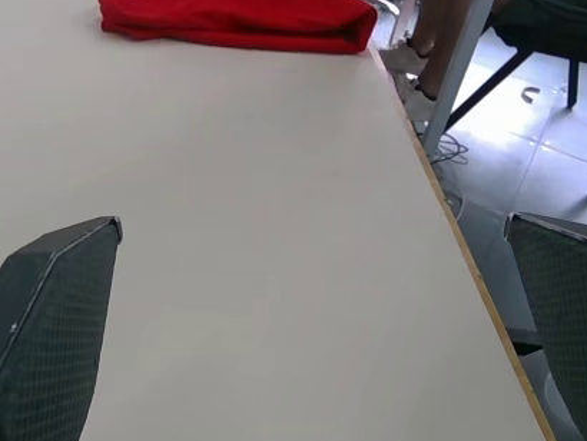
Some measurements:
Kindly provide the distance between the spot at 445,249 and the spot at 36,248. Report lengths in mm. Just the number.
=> 243
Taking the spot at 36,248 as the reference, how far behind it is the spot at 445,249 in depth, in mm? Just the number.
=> 216
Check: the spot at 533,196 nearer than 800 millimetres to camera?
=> No
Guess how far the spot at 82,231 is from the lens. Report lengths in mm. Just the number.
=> 87
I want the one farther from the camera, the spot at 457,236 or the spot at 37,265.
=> spot at 457,236
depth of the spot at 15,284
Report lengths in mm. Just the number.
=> 67
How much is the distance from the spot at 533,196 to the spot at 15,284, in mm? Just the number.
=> 1628
